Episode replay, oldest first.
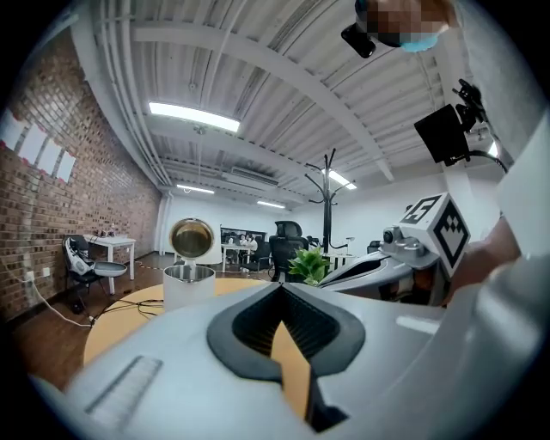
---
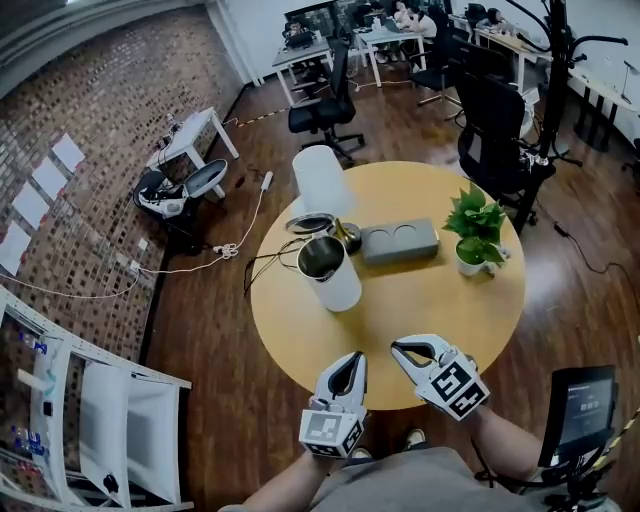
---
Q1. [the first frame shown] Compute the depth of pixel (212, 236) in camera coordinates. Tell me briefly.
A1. 0.37 meters, roughly.

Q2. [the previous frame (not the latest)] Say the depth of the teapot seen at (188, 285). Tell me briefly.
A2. Depth: 0.23 meters.

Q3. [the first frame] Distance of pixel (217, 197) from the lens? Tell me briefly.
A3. It's 4.89 meters away.

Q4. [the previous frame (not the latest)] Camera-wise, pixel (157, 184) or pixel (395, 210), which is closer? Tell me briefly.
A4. Pixel (395, 210), by the look of it.

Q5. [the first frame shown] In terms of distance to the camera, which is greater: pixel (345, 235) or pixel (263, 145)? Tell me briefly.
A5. Pixel (345, 235) is deeper.

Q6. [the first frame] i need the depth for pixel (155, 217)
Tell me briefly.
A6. Somewhere near 3.57 meters.

